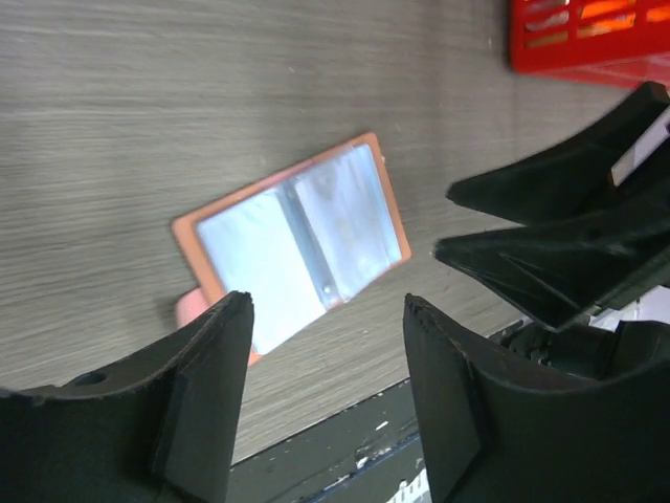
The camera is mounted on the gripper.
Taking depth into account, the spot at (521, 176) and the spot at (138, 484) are 247mm apart.
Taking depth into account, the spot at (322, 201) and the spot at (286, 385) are 130mm apart.
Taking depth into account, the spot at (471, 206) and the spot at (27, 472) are 267mm apart.
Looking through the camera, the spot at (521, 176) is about 248mm away.
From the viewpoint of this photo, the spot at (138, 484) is 67mm away.
